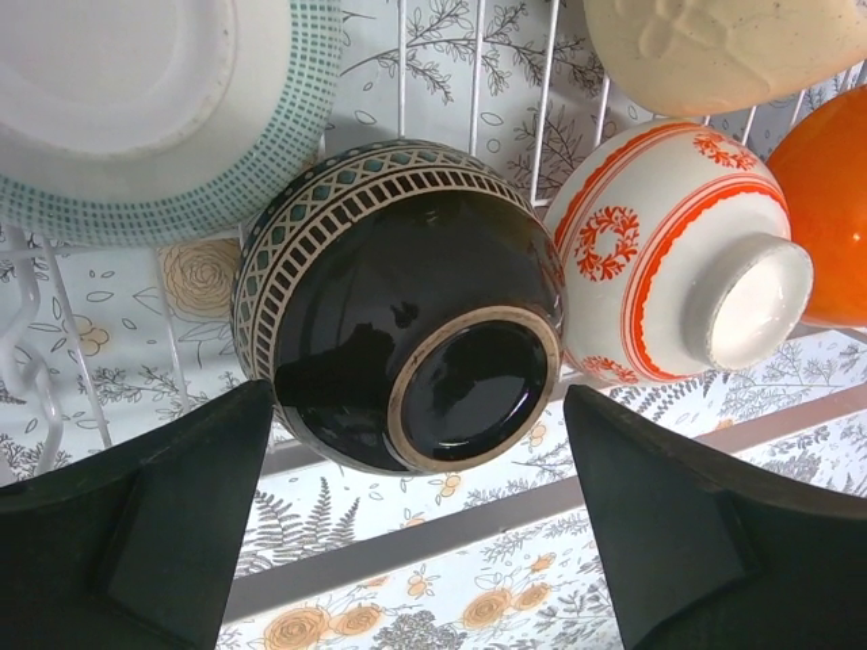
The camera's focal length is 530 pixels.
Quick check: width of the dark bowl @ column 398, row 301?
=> 3.8 in
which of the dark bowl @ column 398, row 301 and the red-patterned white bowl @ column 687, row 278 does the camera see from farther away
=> The red-patterned white bowl
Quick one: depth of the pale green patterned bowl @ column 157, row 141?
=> 3.8 in
